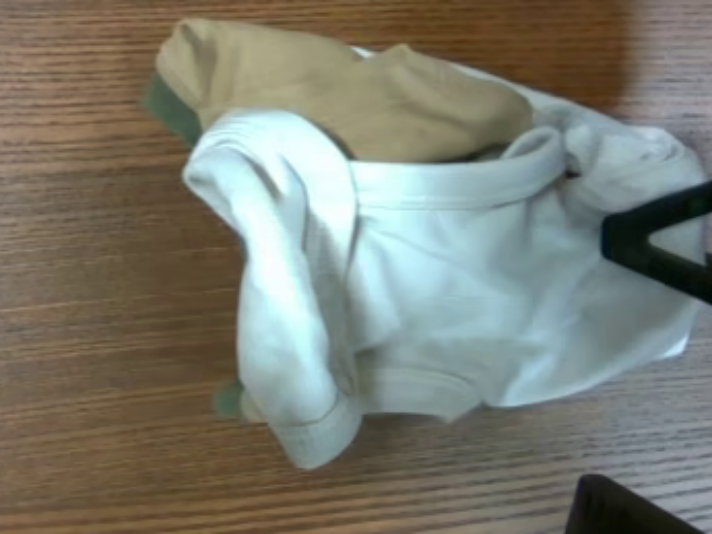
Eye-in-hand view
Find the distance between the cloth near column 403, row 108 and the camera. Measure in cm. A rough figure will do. 21 cm
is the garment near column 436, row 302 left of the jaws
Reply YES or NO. NO
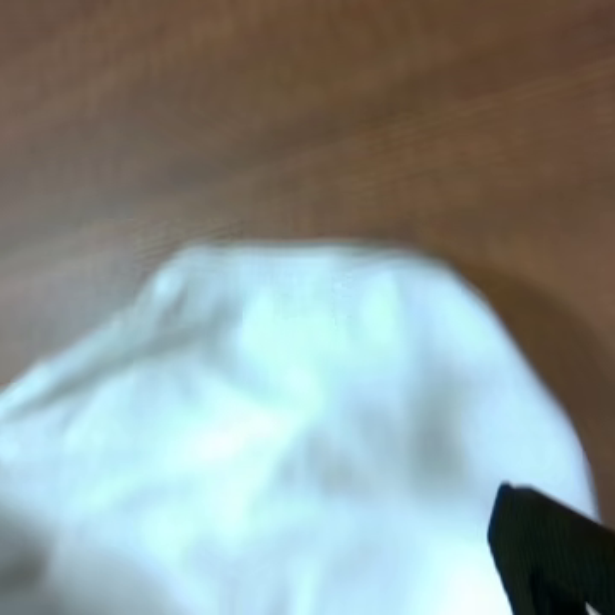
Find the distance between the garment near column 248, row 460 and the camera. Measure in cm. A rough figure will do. 20 cm
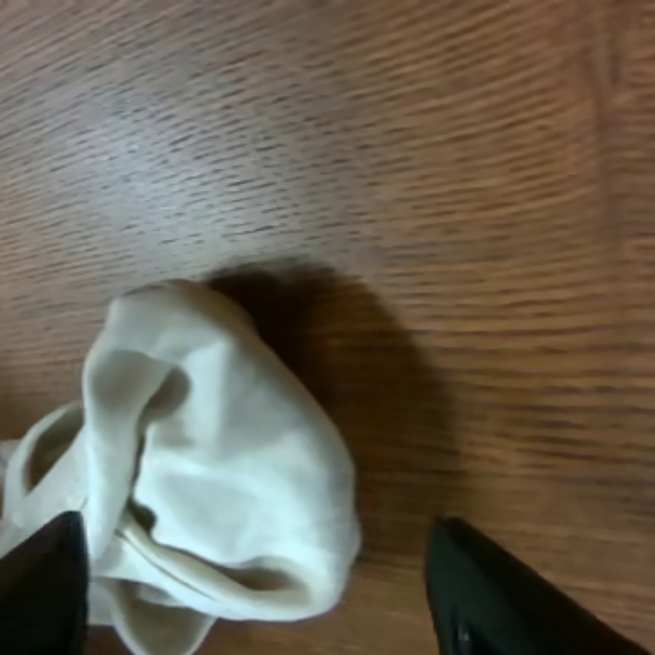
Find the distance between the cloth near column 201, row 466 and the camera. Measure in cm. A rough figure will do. 13 cm
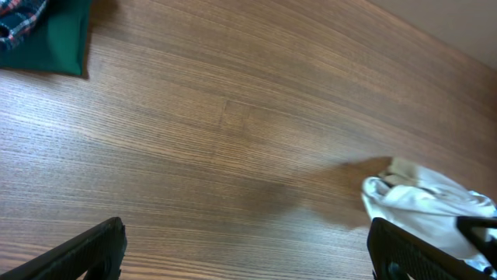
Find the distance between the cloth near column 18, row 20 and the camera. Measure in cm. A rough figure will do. 24 cm
